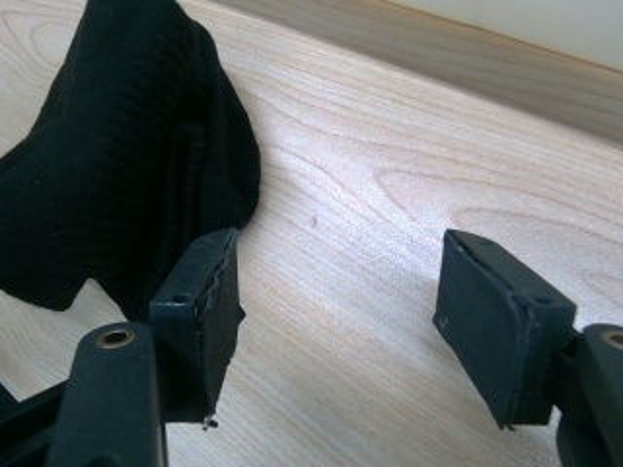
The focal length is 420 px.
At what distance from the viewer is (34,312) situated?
0.158 meters

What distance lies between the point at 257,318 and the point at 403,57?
0.351 ft

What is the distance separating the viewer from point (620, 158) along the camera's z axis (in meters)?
0.127

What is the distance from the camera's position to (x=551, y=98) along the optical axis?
5.43 inches

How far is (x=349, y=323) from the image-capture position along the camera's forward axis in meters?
0.131

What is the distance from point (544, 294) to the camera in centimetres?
7.0

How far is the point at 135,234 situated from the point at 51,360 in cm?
7.9

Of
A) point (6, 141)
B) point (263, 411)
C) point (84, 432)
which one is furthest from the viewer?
point (6, 141)

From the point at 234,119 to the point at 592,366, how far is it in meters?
0.126

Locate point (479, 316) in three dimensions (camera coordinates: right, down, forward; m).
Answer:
(0.032, 0.016, 0.082)

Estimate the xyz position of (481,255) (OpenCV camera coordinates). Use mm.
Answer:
(34, 4, 84)

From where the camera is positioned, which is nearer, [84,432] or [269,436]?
[84,432]

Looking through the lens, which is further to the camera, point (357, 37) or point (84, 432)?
point (357, 37)

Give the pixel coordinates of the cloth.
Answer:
(115, 176)

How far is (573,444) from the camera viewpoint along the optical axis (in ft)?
0.217

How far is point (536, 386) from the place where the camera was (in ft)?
0.233

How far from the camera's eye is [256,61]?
0.171 metres
